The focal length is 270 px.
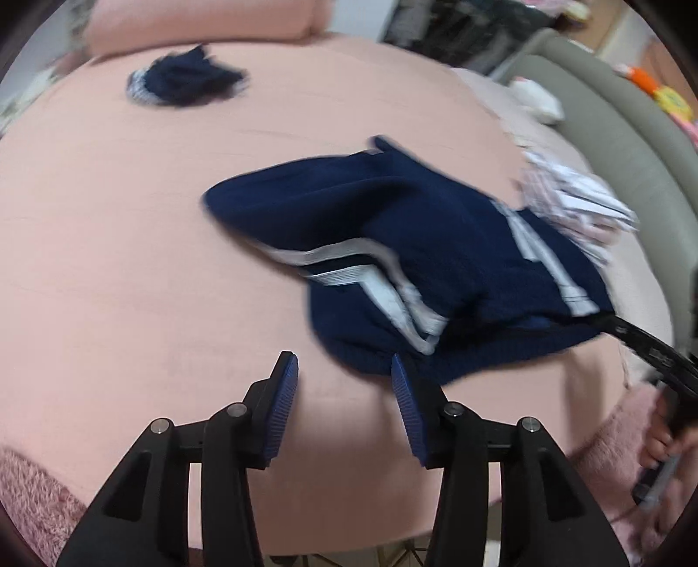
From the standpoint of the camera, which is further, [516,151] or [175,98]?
[516,151]

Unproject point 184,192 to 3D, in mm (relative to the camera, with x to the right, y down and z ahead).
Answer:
(-141, -85, 197)

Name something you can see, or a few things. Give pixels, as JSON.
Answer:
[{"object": "grey headboard", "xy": [620, 131]}]

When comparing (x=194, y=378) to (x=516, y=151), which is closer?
(x=194, y=378)

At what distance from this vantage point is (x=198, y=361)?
142mm

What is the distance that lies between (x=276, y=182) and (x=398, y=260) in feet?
0.372

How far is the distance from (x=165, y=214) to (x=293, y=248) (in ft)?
0.399

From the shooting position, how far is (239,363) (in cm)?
14.9

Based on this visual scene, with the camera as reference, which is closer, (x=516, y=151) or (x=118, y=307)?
(x=118, y=307)

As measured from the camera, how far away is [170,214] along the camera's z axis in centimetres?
18.4

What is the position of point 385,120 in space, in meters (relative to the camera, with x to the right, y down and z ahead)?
(0.061, -0.253, 0.346)

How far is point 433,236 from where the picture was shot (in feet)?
0.505

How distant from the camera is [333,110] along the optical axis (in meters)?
0.325

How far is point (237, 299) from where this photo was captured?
168 millimetres

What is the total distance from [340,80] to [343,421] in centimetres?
54.2

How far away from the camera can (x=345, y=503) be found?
0.399 feet

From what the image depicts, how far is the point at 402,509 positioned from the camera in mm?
125

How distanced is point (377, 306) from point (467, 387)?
3.67 inches
